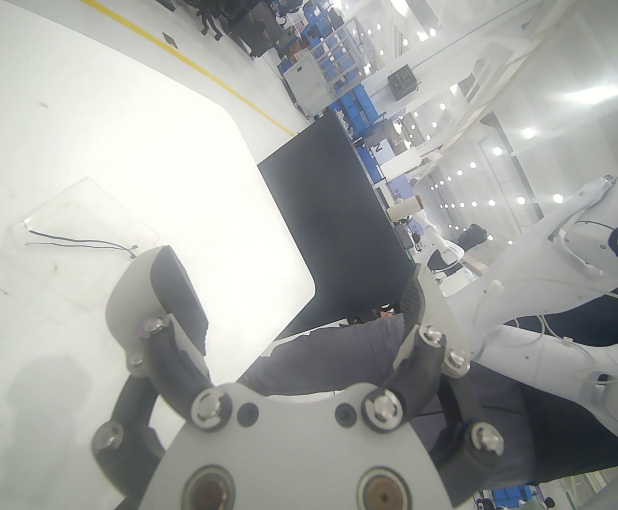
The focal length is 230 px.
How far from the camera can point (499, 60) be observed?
3706 millimetres

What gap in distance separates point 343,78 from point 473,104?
283.5 cm

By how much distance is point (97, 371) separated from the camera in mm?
201

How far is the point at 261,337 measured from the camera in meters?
0.408

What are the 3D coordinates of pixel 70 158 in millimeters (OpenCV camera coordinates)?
(-268, -113, 252)

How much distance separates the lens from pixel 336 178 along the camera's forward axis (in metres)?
0.852

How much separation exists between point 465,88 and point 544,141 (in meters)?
2.000

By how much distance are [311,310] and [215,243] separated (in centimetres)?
68.1

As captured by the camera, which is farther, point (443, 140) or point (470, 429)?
point (443, 140)

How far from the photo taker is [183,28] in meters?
2.165

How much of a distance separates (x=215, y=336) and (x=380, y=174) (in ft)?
19.362

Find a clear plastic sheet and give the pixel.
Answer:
(96,208)

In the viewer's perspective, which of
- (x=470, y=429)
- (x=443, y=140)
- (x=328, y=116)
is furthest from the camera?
(x=443, y=140)

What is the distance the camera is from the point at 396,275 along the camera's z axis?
33.24 inches

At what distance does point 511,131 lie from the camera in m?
4.444

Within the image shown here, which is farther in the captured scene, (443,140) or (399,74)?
(443,140)

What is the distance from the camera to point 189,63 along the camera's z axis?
1.989 meters

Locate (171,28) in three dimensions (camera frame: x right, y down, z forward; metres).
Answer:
(-1.189, -2.103, 1.976)
